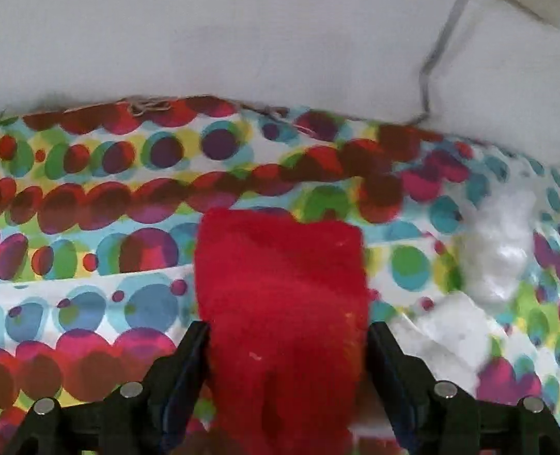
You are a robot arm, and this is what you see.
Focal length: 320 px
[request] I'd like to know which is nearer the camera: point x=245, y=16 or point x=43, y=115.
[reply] point x=245, y=16
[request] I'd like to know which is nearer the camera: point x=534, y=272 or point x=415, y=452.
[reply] point x=415, y=452
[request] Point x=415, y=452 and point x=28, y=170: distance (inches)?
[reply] 9.3 inches
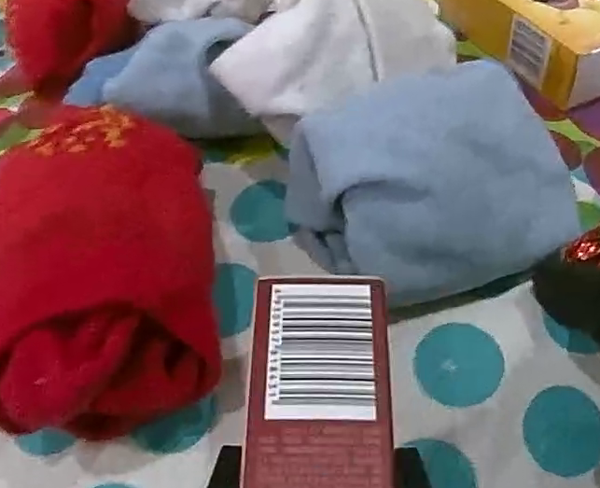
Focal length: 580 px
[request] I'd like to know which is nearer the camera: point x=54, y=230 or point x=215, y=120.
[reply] point x=54, y=230
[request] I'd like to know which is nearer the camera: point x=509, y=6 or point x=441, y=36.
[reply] point x=441, y=36
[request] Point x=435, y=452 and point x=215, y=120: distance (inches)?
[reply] 4.7 inches
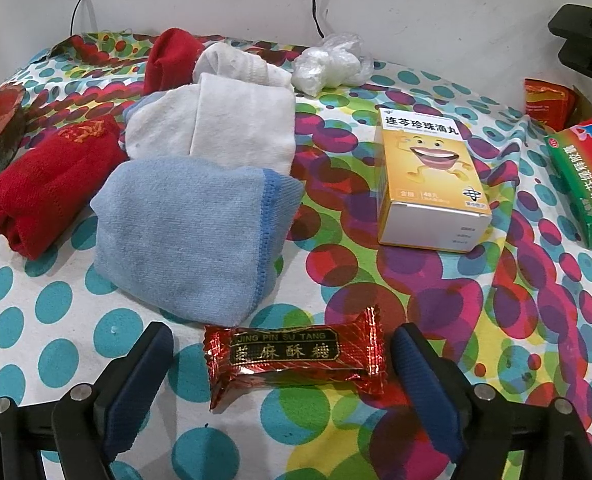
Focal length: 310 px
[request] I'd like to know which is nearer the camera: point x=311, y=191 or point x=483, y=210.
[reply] point x=483, y=210
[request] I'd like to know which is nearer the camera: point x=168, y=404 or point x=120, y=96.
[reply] point x=168, y=404
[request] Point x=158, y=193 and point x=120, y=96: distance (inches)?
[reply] 8.6 inches
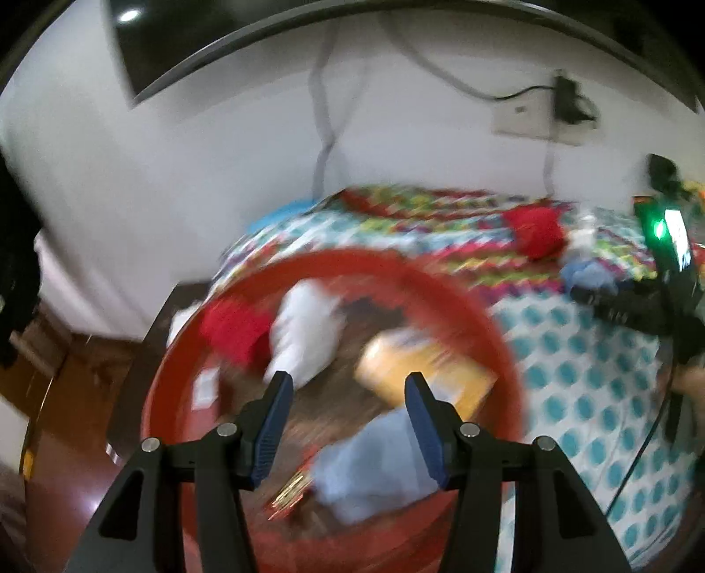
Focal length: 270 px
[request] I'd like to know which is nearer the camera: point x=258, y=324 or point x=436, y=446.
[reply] point x=436, y=446
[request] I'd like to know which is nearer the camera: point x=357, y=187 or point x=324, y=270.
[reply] point x=324, y=270
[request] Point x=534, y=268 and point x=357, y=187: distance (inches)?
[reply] 10.6 inches
